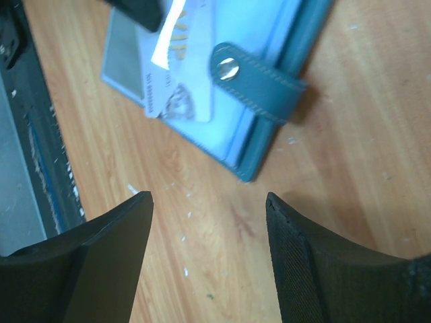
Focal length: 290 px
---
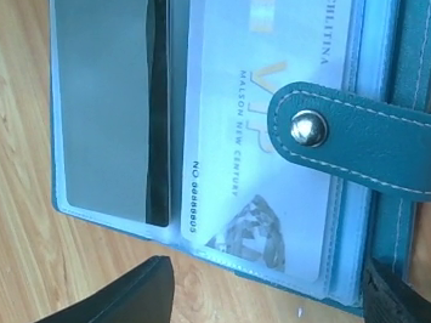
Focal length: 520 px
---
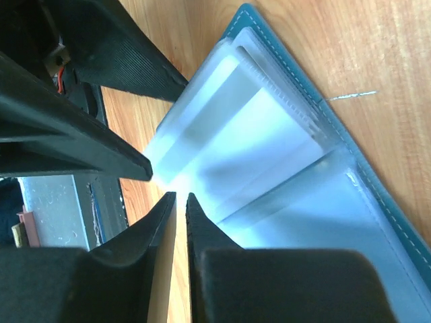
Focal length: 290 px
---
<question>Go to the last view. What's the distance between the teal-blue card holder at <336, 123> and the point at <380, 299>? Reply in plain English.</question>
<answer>That's roughly 94 mm.</answer>
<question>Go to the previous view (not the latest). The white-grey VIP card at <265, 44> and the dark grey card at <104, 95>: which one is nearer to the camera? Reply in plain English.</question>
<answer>The white-grey VIP card is nearer the lens.</answer>
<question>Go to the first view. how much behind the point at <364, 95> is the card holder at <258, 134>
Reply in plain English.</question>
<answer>29 mm farther.</answer>
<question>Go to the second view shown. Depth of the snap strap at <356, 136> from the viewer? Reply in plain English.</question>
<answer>Its depth is about 124 mm.</answer>
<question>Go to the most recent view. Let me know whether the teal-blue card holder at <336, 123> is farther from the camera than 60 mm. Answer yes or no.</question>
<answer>yes</answer>
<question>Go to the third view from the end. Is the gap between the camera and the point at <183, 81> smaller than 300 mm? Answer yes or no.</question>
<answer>yes</answer>
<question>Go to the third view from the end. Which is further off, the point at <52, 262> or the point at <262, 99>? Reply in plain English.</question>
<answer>Looks like the point at <262, 99>.</answer>
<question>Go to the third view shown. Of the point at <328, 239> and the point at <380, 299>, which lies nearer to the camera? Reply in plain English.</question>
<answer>It's the point at <380, 299>.</answer>
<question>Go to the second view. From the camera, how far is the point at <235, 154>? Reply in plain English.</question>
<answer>162 mm, roughly.</answer>
